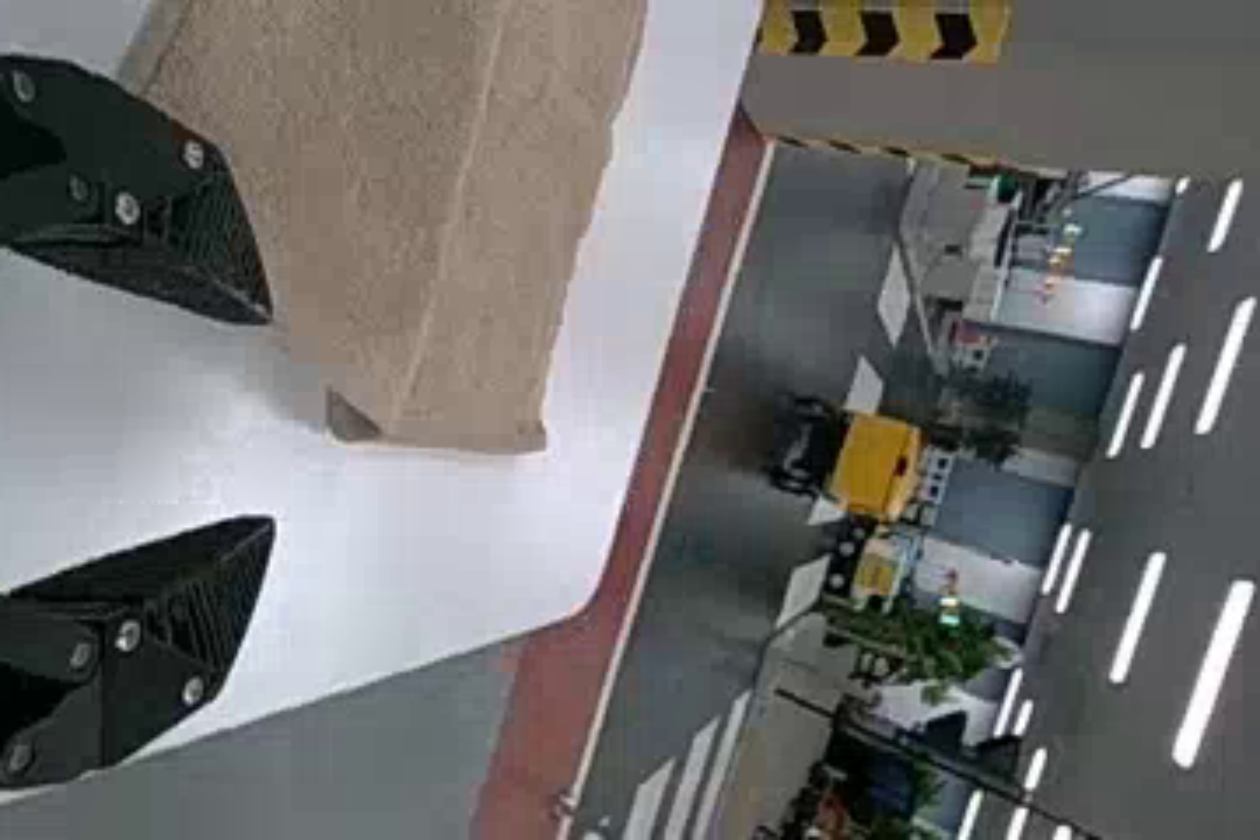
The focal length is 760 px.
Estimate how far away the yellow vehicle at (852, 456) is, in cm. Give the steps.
Actual size ≈ 54.3 cm
Opposite edges: (837, 499), (867, 414)
Size in pixels = √((867 − 837)² + (499 − 414)²) = 90 px
Depth = focal length × actual size / size in pixels = 760 × 54.3 / 90 = 458.5 cm
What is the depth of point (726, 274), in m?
3.073
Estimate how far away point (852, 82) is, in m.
2.310
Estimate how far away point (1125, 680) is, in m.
6.860
